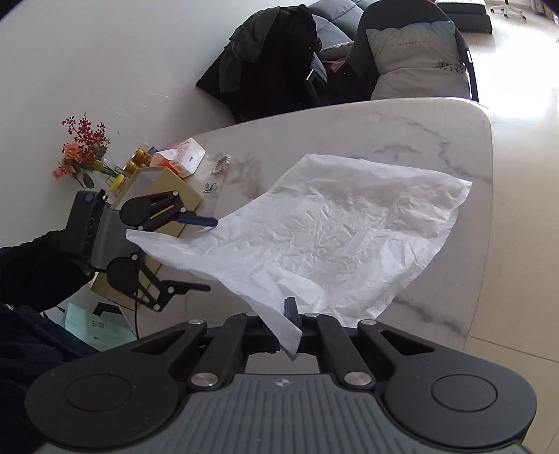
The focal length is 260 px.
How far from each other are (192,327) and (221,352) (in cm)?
2.2

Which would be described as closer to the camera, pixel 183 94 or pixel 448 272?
pixel 448 272

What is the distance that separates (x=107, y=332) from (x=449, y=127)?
1219 millimetres

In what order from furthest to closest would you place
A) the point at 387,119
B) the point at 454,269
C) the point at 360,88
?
the point at 360,88 > the point at 387,119 > the point at 454,269

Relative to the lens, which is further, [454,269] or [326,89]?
[326,89]

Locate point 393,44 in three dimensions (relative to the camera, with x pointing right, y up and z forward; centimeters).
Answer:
(44.4, 77.8, 73.5)

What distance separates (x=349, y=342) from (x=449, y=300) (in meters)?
0.189

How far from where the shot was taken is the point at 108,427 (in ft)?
0.111

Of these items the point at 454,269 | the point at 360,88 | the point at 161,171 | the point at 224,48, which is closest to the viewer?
the point at 454,269

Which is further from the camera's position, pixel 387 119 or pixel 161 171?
pixel 161 171

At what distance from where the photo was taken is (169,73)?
3.283ft

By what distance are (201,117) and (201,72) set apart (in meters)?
0.267

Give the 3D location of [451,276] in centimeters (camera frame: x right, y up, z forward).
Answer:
(16.5, -3.3, 21.3)

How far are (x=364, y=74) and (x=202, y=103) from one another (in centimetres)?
80.8

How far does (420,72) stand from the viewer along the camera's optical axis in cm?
71.7

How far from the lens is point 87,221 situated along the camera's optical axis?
25.3cm

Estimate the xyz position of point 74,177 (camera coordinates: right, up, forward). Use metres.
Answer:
(-0.792, 0.246, 0.743)

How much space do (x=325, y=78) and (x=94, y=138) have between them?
3.352 ft

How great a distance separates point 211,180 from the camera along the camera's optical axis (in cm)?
59.5

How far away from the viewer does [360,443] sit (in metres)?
0.036

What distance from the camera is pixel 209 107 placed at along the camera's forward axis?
1.204 meters

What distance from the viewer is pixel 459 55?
579 mm

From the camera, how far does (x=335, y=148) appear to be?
406 millimetres
